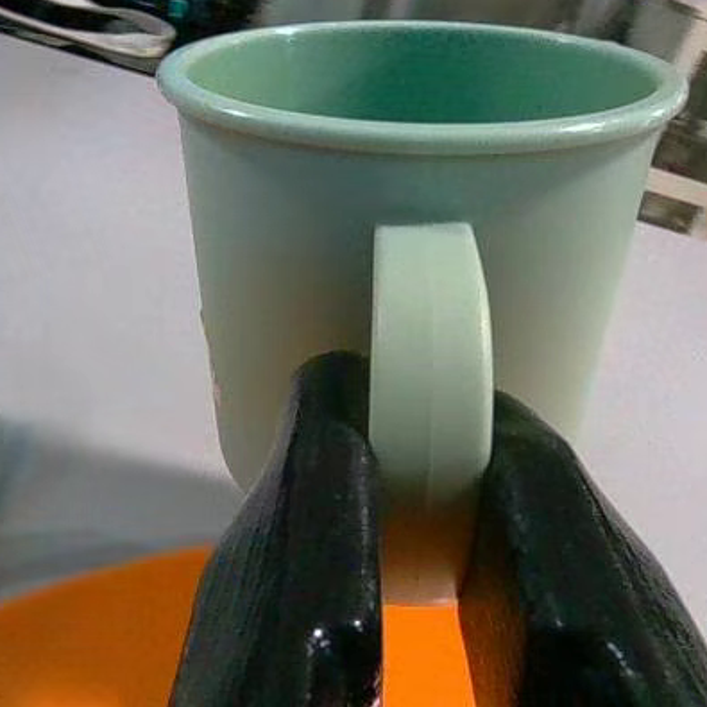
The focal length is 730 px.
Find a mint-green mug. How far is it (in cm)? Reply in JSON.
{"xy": [416, 192], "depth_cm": 9.6}
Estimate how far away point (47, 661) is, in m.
0.15
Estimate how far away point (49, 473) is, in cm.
20.3
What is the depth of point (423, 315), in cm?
7.5
